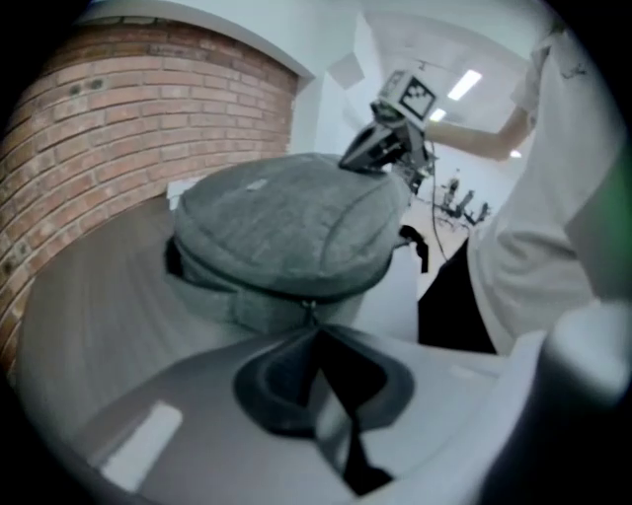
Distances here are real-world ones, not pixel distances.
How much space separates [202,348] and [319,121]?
3.888 ft

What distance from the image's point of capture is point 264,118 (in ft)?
2.062

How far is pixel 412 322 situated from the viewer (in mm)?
150

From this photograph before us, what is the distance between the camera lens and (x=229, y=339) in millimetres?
113

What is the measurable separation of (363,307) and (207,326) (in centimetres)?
16.8

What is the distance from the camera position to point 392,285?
0.633 ft

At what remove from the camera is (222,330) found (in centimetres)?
11.8

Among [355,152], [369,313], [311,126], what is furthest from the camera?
[311,126]

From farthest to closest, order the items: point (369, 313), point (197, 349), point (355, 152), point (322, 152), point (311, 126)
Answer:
point (322, 152), point (311, 126), point (355, 152), point (369, 313), point (197, 349)

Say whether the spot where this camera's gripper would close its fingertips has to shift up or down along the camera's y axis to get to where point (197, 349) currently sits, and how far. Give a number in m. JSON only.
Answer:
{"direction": "down", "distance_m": 0.035}

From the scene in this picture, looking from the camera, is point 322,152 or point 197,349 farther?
point 322,152

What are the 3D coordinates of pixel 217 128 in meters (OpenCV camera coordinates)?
(-0.431, -0.540, 0.455)

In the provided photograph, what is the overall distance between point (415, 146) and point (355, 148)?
10.3 cm

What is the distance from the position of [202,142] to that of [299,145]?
0.658 metres

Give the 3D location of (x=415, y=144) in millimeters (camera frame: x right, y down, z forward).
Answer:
(143, -159, 165)

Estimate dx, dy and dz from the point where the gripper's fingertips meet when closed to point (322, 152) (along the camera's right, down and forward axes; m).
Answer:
(0.030, -0.815, 0.883)

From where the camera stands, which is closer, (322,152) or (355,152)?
(355,152)

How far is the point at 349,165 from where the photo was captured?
22.3 cm

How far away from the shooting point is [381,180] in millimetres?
217

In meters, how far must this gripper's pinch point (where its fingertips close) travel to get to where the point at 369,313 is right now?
0.073

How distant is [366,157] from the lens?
20.6cm

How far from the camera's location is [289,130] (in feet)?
2.779

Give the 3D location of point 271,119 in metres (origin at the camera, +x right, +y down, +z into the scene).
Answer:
(-0.270, -0.780, 0.672)

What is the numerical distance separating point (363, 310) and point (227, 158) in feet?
2.693

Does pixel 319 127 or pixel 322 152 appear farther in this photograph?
pixel 322 152

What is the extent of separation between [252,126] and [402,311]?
3.156 feet
